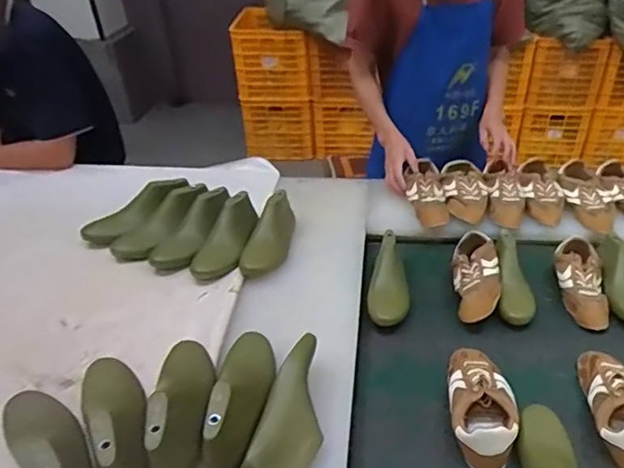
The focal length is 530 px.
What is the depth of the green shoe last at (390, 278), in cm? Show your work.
Edges: (388, 231), (387, 327)
Actual size ≈ 19.6 cm
Size in pixels = √((388 - 387)² + (327 - 231)²) = 96 px
Depth = focal length × actual size / size in pixels = 530 × 19.6 / 96 = 108.2 cm
